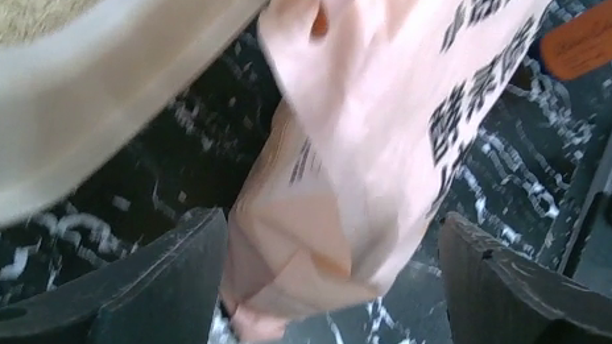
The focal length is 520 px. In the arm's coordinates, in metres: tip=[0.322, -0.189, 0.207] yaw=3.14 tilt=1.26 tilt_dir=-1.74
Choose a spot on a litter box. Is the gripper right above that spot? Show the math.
Litter box: at (15, 124)
Going straight down, the gripper lands at: (181, 289)
Error right in the image: about -0.090 m
Error up in the image: about 0.038 m
Image right, in the arm's axes = (cos(yaw), sin(yaw)) = (cos(3.14), sin(3.14)) = (-1.000, 0.002)
Image up, in the arm's axes = (-sin(yaw), cos(yaw)) = (-0.002, -1.000)
Move = error right * image right + error up * image up = -0.090 * (-1.000, 0.002) + 0.038 * (-0.002, -1.000) = (0.090, -0.038) m
Goal = tip + move = (0.322, -0.189) + (0.090, -0.038) = (0.412, -0.227) m
Distance to move = sqrt(0.090^2 + (-0.038)^2) = 0.098 m
Lined up (within 0.02 m)? 0.098 >= 0.02, so no
